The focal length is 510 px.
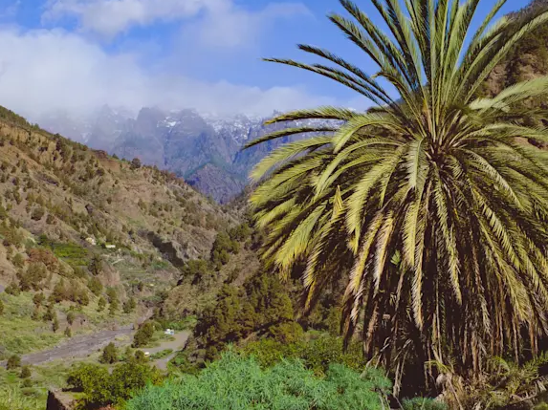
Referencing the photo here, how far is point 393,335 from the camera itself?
30.8ft

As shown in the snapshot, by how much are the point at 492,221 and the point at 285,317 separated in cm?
2384

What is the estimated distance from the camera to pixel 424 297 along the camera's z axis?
9.19 meters

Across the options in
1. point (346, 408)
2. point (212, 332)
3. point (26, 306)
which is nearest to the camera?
point (346, 408)

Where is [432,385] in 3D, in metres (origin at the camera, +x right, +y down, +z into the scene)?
(3.05, 3.47, 9.64)

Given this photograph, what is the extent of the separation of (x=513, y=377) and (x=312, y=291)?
505 cm

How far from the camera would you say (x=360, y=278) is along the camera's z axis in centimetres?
829

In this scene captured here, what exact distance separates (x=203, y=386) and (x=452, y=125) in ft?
19.9

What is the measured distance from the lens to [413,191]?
8844 millimetres

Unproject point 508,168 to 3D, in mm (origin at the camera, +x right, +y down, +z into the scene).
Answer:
(3940, -611, 8456)

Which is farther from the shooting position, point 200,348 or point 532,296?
point 200,348

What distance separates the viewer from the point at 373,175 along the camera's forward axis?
834 cm

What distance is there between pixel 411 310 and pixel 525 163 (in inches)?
128

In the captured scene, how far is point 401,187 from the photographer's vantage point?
888cm

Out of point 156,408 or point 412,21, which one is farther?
point 412,21

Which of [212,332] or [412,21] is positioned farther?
[212,332]

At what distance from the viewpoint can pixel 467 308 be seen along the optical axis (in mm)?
8665

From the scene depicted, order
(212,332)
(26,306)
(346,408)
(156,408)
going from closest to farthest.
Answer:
1. (156,408)
2. (346,408)
3. (212,332)
4. (26,306)

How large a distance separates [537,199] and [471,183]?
3.56 ft

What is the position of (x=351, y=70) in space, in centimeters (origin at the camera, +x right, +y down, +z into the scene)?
(141, -244, 926)

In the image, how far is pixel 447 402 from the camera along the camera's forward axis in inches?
372

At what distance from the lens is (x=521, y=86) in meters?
8.87

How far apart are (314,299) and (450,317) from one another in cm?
253
